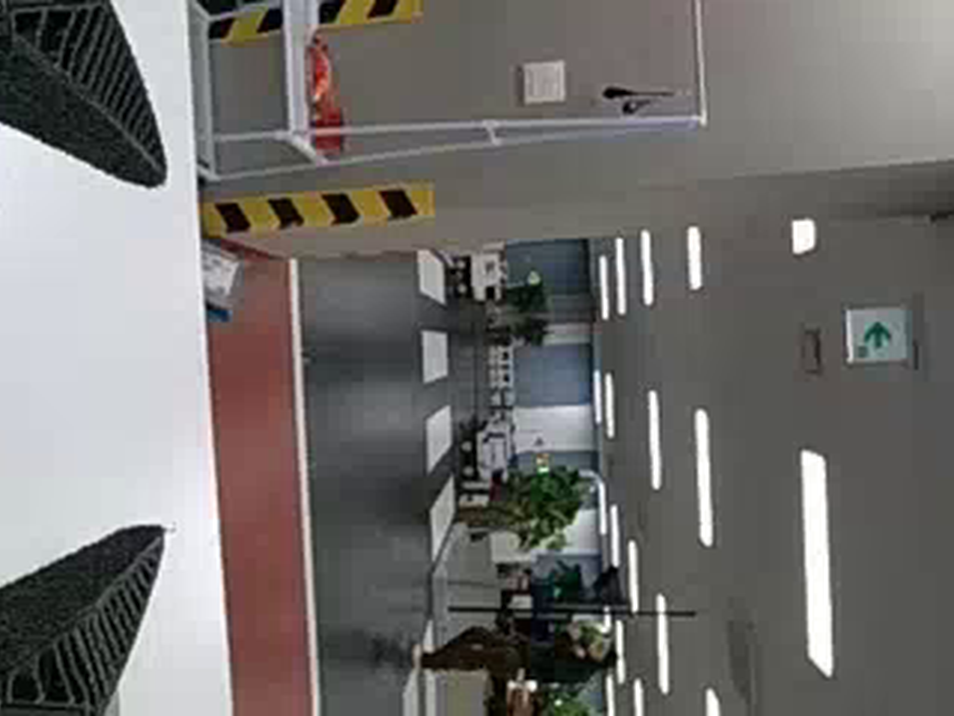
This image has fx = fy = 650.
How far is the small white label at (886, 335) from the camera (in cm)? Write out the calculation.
Actual size ≈ 24.1 cm
Edges: (848, 335), (910, 335)
Size in pixels = 910 - 848 = 62 px
Depth = focal length * actual size / size in pixels = 650 * 24.1 / 62 = 252.7 cm
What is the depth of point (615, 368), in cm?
849.3
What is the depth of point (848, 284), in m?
3.25
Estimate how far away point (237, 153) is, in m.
2.13
